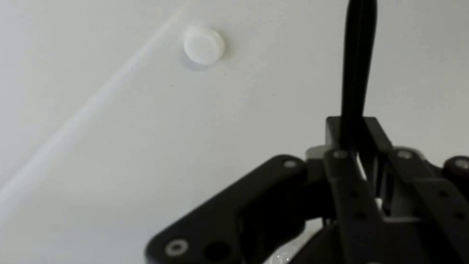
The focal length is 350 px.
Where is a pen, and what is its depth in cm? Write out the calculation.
Pixel: (359, 39)
Edges: (344, 53), (371, 55)
Span in pixels = √((371 − 344)² + (55 − 53)²) = 27 px
True span ≈ 1.1 cm
Distance from the camera = focal length × true span / span in pixels = 350 × 1.1 / 27 = 14.3 cm
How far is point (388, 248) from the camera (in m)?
0.076
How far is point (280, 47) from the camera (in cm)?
25.6
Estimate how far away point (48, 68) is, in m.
0.296
